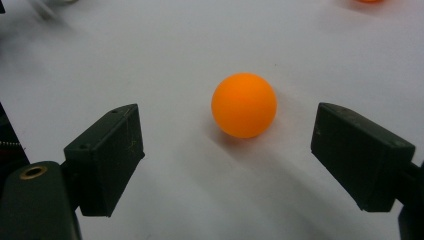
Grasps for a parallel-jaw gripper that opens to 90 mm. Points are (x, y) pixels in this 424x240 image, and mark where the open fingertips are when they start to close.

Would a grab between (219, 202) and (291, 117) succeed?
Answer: No

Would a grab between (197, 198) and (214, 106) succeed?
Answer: No

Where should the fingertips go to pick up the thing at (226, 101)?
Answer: [[200, 126], [294, 108]]

